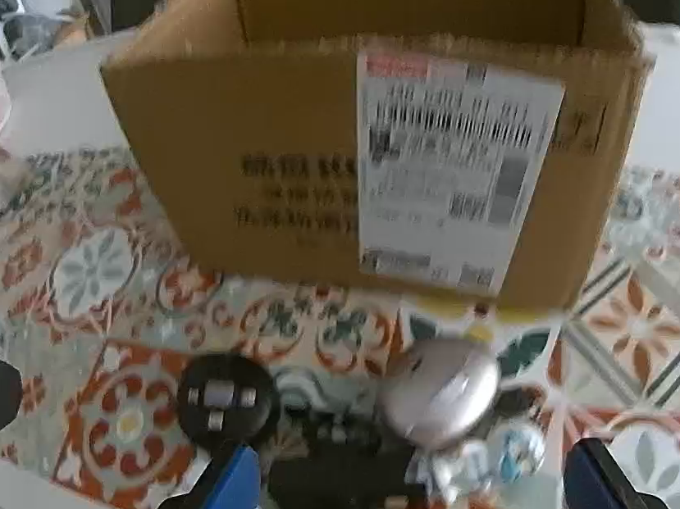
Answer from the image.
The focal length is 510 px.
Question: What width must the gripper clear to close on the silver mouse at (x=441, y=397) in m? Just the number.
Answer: 0.059

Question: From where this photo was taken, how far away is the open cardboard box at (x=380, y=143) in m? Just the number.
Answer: 0.196

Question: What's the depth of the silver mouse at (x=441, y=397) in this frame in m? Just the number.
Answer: 0.224

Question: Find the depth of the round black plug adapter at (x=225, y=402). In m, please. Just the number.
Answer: 0.230

